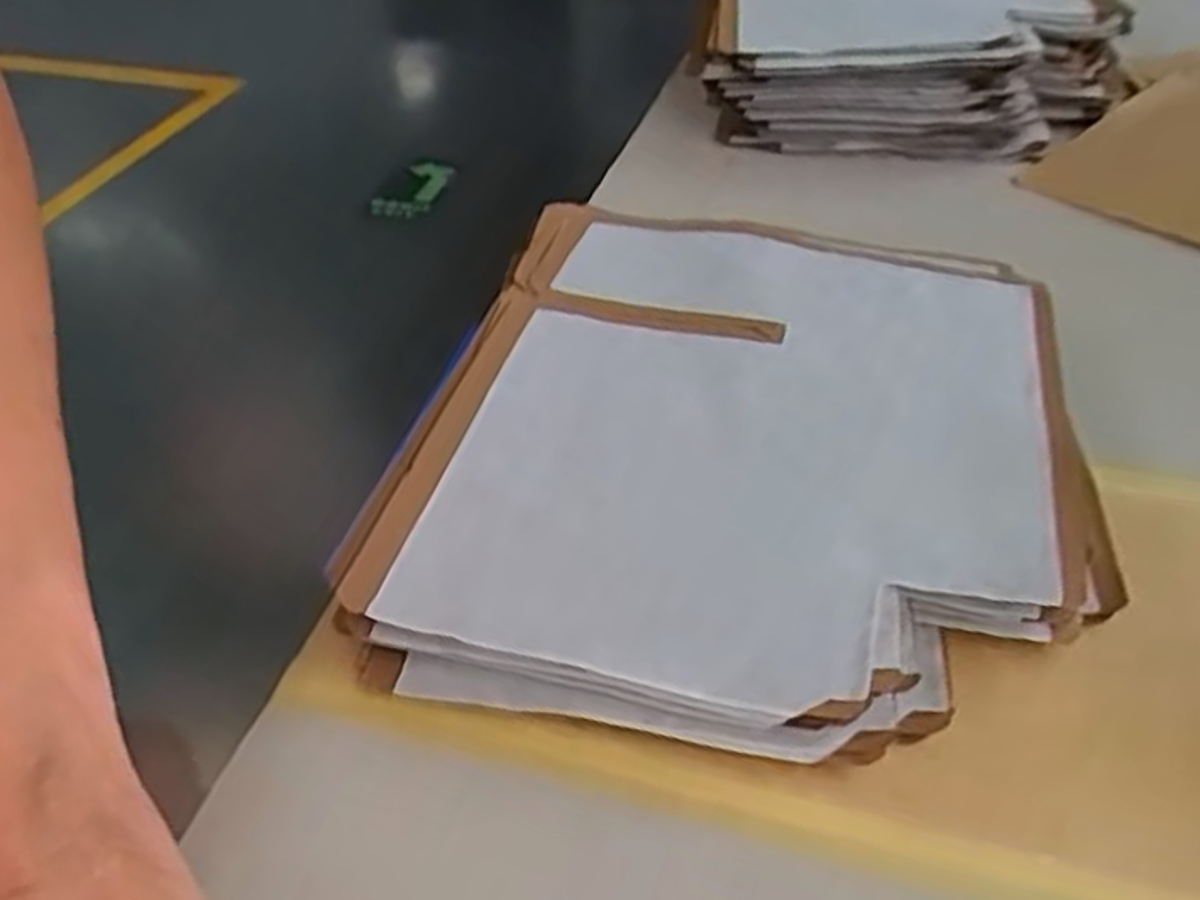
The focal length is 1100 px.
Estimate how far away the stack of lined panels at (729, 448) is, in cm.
36.5
